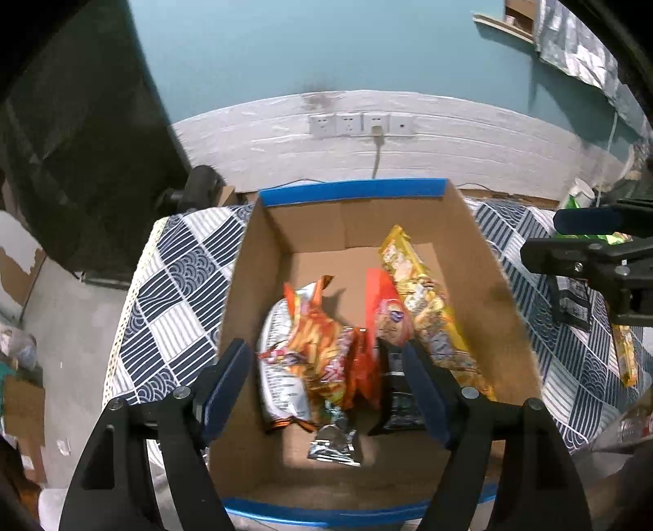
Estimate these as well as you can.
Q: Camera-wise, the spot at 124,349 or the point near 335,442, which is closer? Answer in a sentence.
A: The spot at 124,349 and the point near 335,442 differ in depth, and the closer of them is the point near 335,442.
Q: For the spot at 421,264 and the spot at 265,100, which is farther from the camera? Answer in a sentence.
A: Between the spot at 421,264 and the spot at 265,100, the greater distance from the camera belongs to the spot at 265,100.
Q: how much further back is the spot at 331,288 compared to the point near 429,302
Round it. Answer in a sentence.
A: The depth gap between the point near 429,302 and the farther spot at 331,288 is 10 cm.
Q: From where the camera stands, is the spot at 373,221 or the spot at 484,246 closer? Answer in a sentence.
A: In this photo, of the spot at 373,221 and the spot at 484,246, the one closer to the camera is the spot at 484,246.
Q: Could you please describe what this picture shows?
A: An open cardboard box holding several colourful snack packets sits on a table with a blue and white patterned cloth, with black gripper jaws reaching in from the bottom of the view.
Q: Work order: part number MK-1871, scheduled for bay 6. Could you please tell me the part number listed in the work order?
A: MK-1871
